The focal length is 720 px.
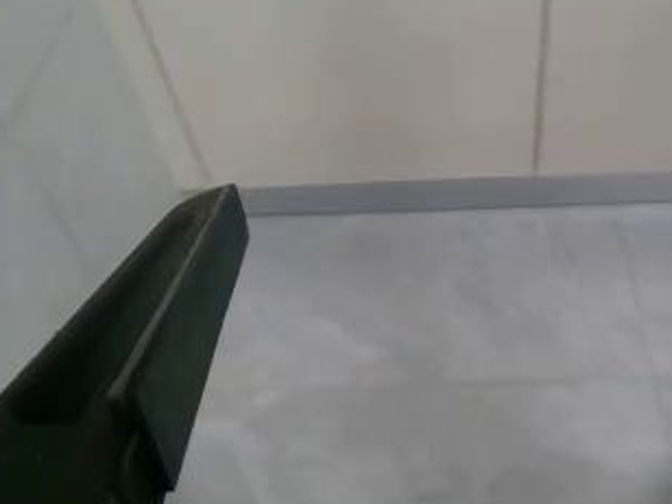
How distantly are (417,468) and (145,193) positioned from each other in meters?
0.41

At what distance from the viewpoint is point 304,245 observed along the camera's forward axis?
3.086ft

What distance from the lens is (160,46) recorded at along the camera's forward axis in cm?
73.4

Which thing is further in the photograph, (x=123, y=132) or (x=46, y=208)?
(x=123, y=132)

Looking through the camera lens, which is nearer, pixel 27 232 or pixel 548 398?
pixel 27 232

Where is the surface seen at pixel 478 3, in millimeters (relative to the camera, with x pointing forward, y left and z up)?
(668, -137, 240)

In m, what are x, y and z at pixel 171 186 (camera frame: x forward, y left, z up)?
(0.865, 0.185, 0.077)

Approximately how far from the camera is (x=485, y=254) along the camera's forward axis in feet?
2.94

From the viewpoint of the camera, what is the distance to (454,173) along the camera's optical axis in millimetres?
839

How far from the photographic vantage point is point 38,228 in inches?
24.59

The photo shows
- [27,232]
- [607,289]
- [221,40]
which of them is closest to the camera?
[27,232]

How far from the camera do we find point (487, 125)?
782mm

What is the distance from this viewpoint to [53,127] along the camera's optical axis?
64.5 cm

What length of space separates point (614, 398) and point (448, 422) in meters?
0.18

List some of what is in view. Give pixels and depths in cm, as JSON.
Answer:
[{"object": "floor", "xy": [483, 358], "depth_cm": 80.4}]

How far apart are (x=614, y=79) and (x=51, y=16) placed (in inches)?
21.13

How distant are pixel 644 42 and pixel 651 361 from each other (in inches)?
13.87

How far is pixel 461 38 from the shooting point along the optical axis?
0.70m
